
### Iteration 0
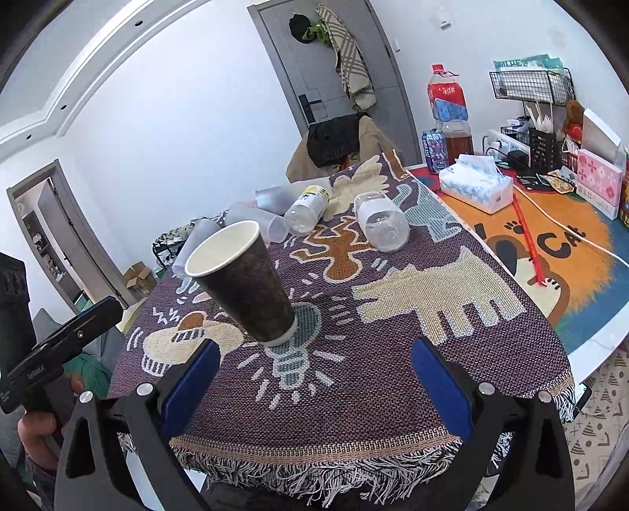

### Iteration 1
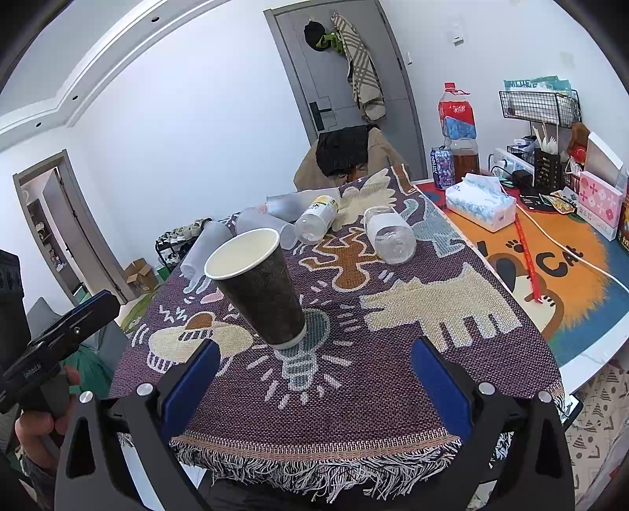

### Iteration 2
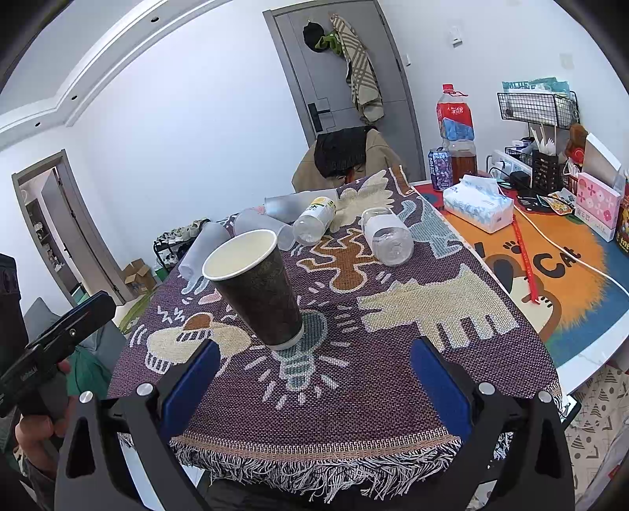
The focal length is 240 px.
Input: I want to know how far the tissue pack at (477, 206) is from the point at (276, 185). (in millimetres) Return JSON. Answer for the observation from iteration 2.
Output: {"answer_mm": 1738}
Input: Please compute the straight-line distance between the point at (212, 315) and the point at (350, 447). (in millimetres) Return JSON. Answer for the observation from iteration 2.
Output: {"answer_mm": 316}
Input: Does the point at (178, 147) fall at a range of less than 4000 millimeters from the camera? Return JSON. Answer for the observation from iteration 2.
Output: {"answer": true}
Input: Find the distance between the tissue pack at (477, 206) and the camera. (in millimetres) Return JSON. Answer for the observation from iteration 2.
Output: {"answer_mm": 366}
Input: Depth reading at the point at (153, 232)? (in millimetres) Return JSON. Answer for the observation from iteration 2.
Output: {"answer_mm": 2097}
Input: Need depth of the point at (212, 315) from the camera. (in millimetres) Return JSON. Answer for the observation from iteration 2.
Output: {"answer_mm": 395}
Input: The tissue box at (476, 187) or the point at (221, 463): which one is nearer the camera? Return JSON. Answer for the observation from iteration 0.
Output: {"answer": "point at (221, 463)"}
